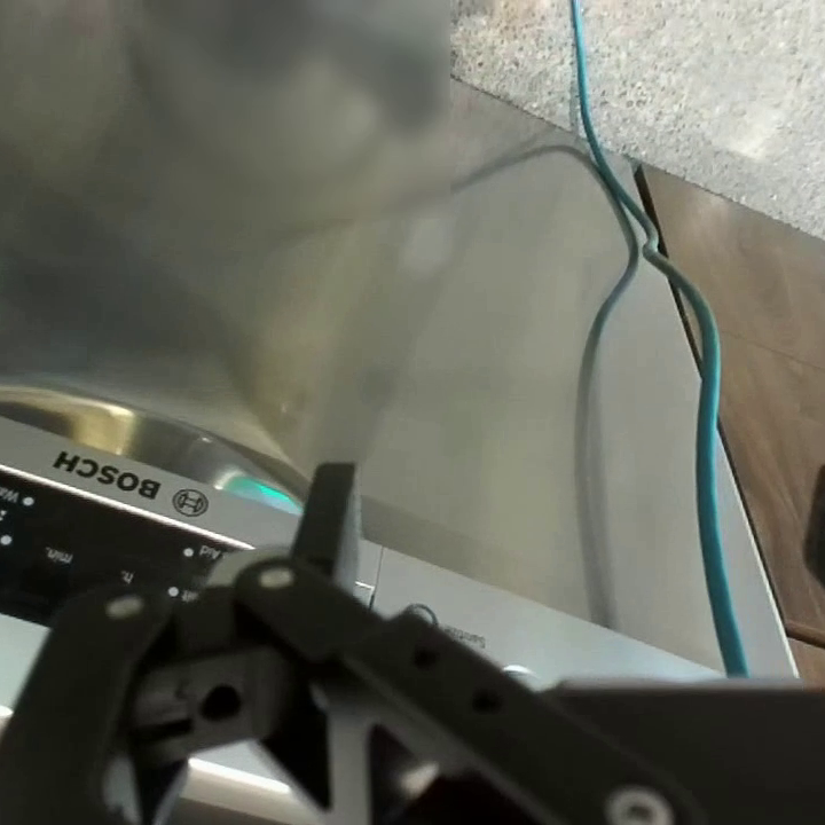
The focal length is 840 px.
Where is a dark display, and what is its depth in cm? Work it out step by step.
Pixel: (26, 537)
Endpoints: (20, 618), (57, 490)
Span in the image = sqrt((57 - 20)^2 + (618 - 490)^2) = 133 px
True span ≈ 4.3 cm
Distance from the camera = focal length * true span / span in the image = 840 * 4.3 / 133 = 27.2 cm
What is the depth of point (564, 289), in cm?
57.4
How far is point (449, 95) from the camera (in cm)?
79.8
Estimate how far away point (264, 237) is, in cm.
47.0
